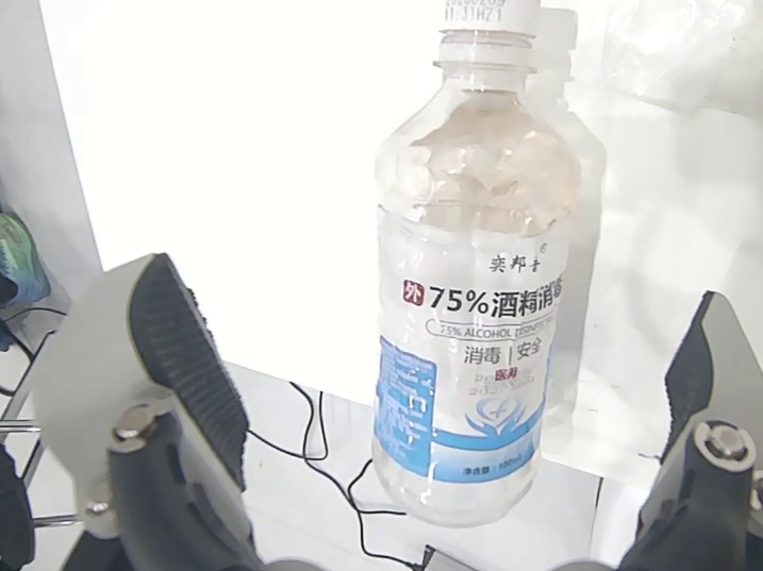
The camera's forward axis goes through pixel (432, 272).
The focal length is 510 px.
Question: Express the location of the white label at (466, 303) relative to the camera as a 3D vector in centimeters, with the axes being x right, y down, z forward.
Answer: (0.8, 0.9, 15.2)

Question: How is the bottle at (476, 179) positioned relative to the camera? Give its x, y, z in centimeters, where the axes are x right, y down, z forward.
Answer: (1.0, -2.7, 14.8)

